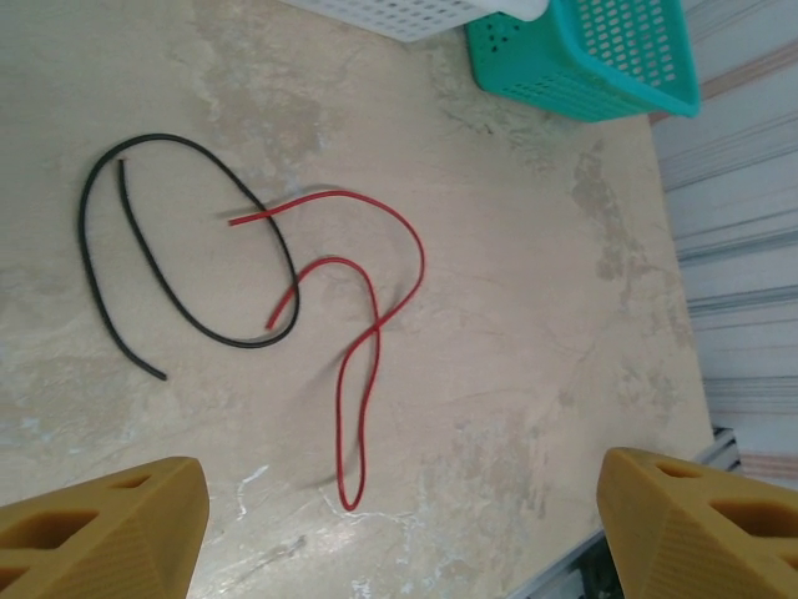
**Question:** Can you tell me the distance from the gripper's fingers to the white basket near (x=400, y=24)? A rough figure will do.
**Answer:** About 34 centimeters from the white basket near (x=400, y=24).

